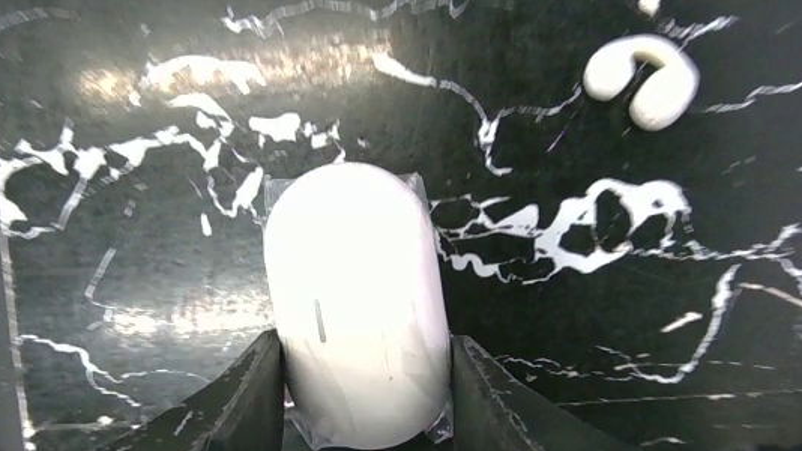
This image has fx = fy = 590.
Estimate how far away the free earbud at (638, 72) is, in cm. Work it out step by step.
Real size ≈ 2.8 cm
Endpoints: (599, 49), (689, 104)
Apparent size = √((689 - 599)² + (104 - 49)²) = 105 px
Depth = focal length · real size / apparent size = 590 · 2.8 / 105 = 15.7 cm
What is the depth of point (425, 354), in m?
0.13
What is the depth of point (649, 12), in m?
0.16
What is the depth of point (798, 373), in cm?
16.7
